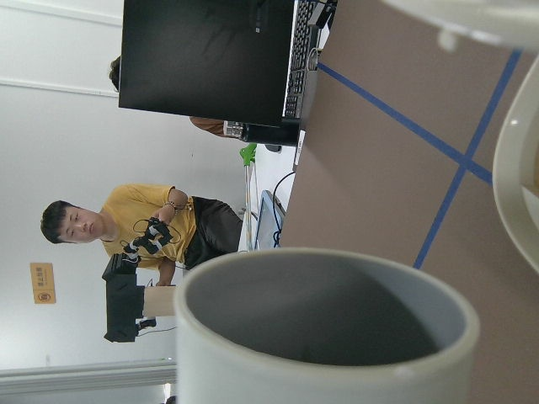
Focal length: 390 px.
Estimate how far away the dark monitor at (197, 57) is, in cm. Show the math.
Actual span ≈ 31.8 cm
Endpoints: (121, 53), (287, 63)
Span in pixels = sqrt((287 - 121)^2 + (63 - 53)^2) = 166 px
Distance = focal length * actual span / span in pixels = 390 * 31.8 / 166 = 74.7 cm
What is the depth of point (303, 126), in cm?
88.3
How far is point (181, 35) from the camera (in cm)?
71.8
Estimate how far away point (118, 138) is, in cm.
257.2
